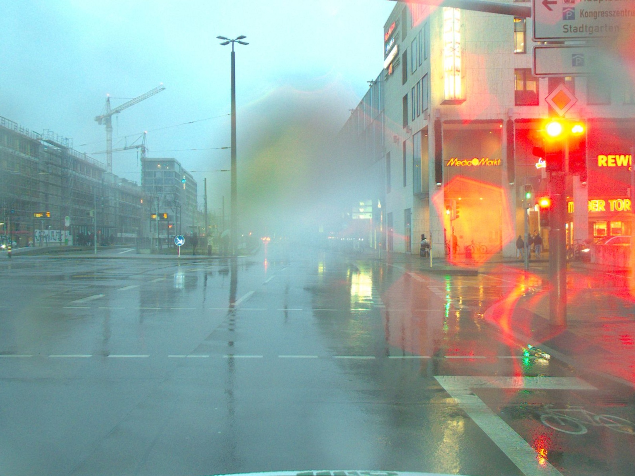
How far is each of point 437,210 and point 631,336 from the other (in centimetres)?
3637

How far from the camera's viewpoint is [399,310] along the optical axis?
5611 centimetres

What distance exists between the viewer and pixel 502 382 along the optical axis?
22.0 feet

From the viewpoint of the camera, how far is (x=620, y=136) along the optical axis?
160 ft

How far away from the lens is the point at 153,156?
38.5 meters

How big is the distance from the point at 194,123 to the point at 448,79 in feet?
120

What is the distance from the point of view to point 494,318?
11.8 m

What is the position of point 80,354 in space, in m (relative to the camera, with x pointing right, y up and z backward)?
(-2.88, -1.35, -7.76)

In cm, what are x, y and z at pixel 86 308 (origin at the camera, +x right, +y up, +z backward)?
(-457, -132, -1264)

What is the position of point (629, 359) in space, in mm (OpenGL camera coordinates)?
(3789, -1413, -7823)

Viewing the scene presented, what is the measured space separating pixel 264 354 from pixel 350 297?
4914 centimetres

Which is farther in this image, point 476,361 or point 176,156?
point 176,156

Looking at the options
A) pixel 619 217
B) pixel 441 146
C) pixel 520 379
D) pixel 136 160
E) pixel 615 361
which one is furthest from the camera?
pixel 619 217

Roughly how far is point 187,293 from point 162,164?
766 cm

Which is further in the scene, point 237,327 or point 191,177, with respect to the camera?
point 191,177

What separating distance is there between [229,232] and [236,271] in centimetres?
302

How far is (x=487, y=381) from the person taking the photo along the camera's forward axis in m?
6.73

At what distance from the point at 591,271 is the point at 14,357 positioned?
21.3 m

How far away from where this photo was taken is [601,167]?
48701 millimetres

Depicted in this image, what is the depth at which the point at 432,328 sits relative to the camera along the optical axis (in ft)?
148

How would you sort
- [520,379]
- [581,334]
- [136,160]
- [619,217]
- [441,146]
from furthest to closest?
1. [619,217]
2. [441,146]
3. [136,160]
4. [581,334]
5. [520,379]

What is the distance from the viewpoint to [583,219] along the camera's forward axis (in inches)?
1785

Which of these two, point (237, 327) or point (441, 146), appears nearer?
point (237, 327)
